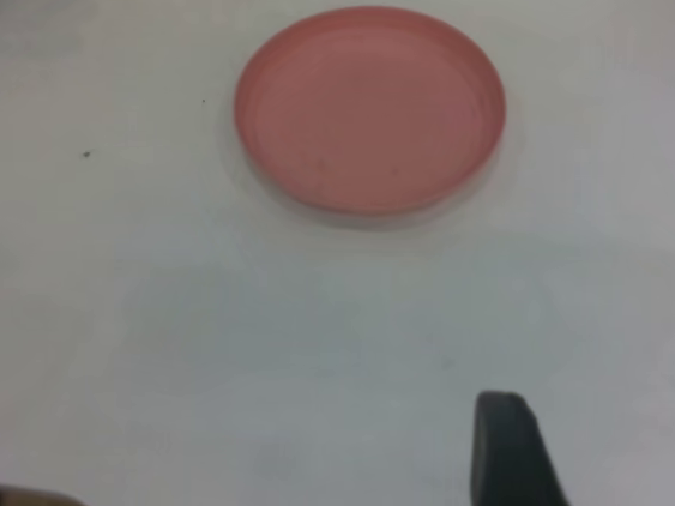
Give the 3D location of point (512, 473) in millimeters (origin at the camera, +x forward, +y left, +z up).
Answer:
(97, -23, -29)

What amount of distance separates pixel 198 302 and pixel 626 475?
283mm

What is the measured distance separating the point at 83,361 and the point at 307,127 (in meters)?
0.23

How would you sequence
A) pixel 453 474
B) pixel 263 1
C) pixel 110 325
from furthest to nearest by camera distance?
pixel 263 1, pixel 110 325, pixel 453 474

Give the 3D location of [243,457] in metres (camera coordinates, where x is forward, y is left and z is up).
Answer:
(0.431, 0.055, -0.121)

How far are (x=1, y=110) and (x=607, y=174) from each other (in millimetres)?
466

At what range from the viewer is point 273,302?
485 mm

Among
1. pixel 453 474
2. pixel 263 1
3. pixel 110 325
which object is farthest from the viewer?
pixel 263 1

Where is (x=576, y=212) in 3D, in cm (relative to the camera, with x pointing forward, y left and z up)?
(51.8, -16.8, 2.8)

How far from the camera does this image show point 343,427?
43.9 cm

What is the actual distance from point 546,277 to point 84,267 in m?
0.31

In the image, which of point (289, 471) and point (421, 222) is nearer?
point (289, 471)

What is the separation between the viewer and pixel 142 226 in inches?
20.51

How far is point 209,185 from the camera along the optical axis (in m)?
0.54

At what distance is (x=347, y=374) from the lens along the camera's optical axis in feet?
1.50

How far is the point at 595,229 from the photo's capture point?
50.9 centimetres

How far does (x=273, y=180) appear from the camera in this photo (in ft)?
1.73

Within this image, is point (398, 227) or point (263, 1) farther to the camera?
point (263, 1)

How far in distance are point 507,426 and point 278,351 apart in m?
0.36

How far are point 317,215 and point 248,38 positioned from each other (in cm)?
19.0

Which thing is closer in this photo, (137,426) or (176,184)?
(137,426)

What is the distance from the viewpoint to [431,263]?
1.636ft

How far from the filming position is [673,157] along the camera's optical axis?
1.775ft
